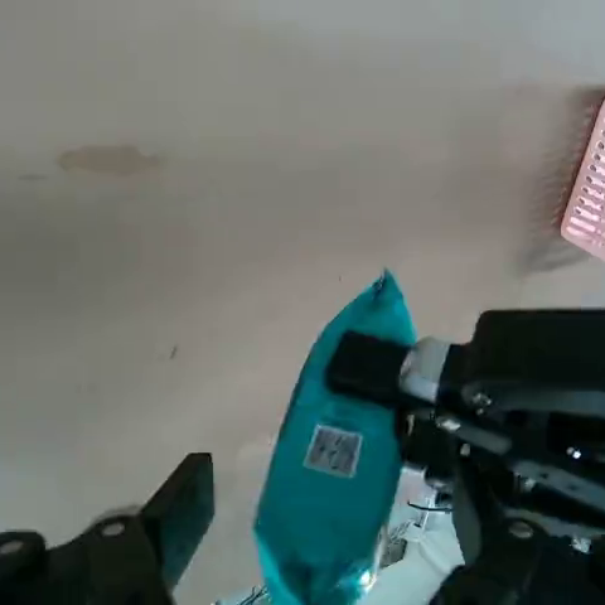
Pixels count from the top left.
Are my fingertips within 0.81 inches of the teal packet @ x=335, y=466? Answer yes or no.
yes

